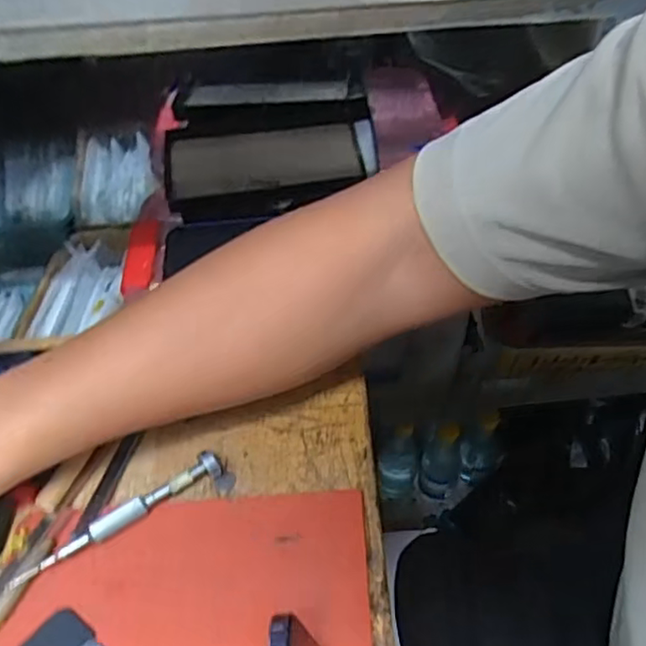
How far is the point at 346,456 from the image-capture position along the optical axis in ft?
1.251

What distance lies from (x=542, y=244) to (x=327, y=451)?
7.14 inches

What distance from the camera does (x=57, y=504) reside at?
1.196ft

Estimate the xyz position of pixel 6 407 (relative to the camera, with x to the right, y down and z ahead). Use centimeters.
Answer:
(-15.8, 4.4, 31.6)

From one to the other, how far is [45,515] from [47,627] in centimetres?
7.1

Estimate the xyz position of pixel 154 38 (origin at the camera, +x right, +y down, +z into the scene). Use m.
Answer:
(-0.083, -0.139, 0.340)

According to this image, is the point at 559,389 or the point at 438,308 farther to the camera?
the point at 559,389

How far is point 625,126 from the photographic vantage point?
25.5 centimetres

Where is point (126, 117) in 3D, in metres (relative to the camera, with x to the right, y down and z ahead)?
(-0.218, -0.222, 0.749)

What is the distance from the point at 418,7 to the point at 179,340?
204mm

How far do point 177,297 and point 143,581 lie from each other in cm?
15.5

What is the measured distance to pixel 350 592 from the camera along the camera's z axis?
0.317 meters

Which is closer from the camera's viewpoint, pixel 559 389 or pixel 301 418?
pixel 301 418

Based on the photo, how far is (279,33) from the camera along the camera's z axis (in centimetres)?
34.2

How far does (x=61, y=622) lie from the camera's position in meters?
0.311

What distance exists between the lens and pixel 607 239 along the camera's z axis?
0.271 meters

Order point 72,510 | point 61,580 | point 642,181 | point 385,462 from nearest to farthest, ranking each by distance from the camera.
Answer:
point 642,181 → point 61,580 → point 72,510 → point 385,462

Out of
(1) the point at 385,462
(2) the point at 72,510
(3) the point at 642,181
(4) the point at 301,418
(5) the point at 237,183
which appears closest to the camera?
(3) the point at 642,181

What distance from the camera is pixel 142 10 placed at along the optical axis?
0.326 m

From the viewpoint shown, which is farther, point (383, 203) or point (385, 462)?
point (385, 462)

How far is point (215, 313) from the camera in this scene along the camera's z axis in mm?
327

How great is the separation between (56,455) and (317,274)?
0.164 meters
